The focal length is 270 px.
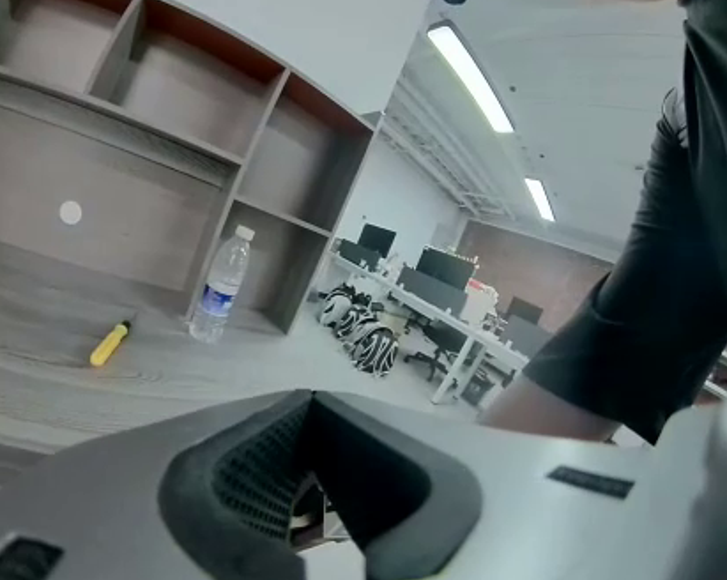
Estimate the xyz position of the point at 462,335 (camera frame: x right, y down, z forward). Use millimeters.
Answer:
(1039, 473, 2807)

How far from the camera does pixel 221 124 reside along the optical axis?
0.460m

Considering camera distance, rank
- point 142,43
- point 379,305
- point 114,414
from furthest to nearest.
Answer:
point 379,305 → point 142,43 → point 114,414

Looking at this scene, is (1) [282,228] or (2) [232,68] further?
(1) [282,228]

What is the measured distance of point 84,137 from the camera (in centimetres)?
29.1

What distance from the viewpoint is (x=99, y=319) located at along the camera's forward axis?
12.10 inches

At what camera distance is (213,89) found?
0.414m

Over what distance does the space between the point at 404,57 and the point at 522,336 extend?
208.0 cm

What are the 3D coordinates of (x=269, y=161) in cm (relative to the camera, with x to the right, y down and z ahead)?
(-21.5, -30.6, 56.3)

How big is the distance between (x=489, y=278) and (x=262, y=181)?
4952 mm

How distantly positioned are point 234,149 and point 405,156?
4.135 m

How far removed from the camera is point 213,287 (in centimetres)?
40.9

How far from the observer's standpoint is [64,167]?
286 millimetres

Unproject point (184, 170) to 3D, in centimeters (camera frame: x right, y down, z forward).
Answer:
(-36.7, -25.2, 44.7)

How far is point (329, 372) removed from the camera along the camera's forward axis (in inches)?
22.96

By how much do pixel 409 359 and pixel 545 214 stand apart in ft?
9.080

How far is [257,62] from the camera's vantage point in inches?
15.28

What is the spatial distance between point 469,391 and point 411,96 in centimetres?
338.3

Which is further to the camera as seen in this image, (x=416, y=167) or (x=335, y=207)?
(x=416, y=167)

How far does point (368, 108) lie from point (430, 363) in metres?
2.985

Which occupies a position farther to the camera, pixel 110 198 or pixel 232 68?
pixel 232 68

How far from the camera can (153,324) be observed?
15.16 inches

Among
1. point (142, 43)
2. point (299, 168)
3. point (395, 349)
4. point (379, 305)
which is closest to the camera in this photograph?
point (142, 43)
